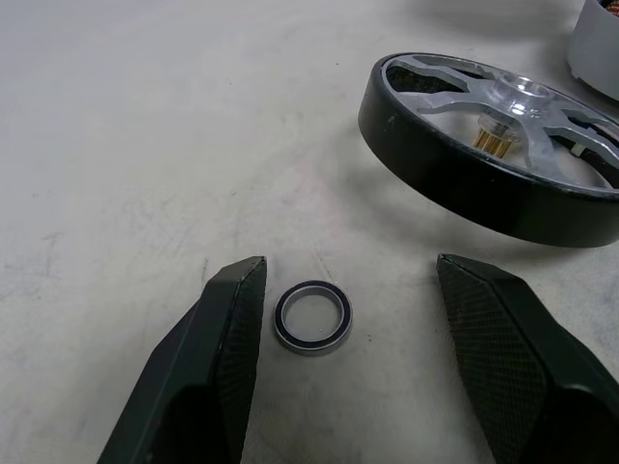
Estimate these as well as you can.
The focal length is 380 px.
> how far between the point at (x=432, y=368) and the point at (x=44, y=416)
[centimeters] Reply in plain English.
The point at (x=432, y=368) and the point at (x=44, y=416) are 8.9 cm apart.
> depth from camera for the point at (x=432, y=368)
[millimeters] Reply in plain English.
The point at (x=432, y=368) has a depth from the camera of 89 mm.
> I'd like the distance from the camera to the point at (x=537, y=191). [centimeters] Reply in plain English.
The range from the camera to the point at (x=537, y=191) is 7.8 cm.
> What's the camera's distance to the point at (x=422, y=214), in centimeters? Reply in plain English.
Along the camera's viewing axis, the point at (x=422, y=214) is 12.0 cm out.
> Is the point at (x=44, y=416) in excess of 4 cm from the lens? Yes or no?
Yes.
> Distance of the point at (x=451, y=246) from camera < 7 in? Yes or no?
Yes.
